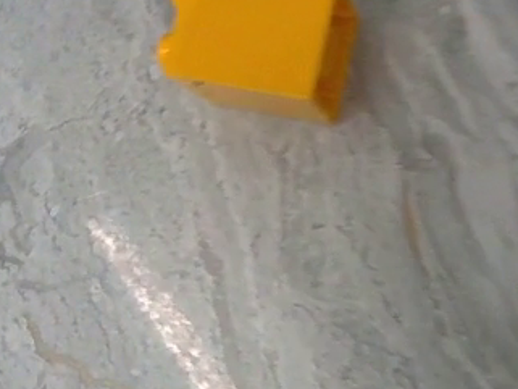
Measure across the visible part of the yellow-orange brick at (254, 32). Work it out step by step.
Real size ≈ 4.6 cm
Edges: (174, 18), (351, 49)
Apparent size = √((351 - 174)² + (49 - 18)²) = 180 px
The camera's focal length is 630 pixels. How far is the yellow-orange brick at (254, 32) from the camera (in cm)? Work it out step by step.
Depth = focal length × real size / apparent size = 630 × 4.6 / 180 = 16.1 cm
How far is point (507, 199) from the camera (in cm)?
16.1
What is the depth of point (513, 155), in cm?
16.2
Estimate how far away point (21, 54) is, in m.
0.200
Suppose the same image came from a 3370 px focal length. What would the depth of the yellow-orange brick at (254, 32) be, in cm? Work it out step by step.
Depth = focal length × real size / apparent size = 3370 × 4.6 / 180 = 86.1 cm
